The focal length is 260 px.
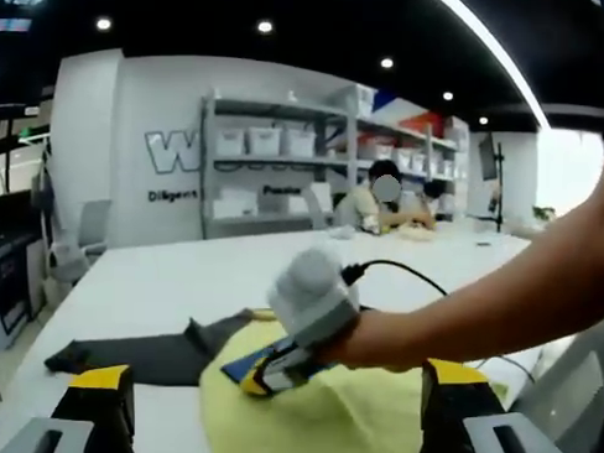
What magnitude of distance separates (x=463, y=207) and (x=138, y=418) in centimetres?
564.7

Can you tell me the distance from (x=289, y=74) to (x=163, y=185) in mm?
2008

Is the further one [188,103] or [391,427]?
[188,103]

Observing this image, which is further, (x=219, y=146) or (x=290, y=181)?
(x=290, y=181)

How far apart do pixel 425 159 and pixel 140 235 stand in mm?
3830

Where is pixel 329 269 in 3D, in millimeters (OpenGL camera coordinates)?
(23, -35, -215)

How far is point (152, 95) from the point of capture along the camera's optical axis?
7.244 feet

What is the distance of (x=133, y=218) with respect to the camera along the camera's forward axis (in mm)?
2298

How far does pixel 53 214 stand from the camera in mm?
1587

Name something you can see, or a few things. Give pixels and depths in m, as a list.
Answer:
- garment [323,447]: 0.197 m

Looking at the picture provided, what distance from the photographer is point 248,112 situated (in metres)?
2.54

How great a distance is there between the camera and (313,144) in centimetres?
323.2

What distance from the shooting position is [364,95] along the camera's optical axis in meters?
2.92

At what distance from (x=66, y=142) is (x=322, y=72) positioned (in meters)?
3.16

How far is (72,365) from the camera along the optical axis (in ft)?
0.79

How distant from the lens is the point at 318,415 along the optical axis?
0.24 meters

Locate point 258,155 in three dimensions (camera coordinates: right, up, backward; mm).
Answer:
(-382, 638, -2268)

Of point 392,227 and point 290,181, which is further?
point 290,181
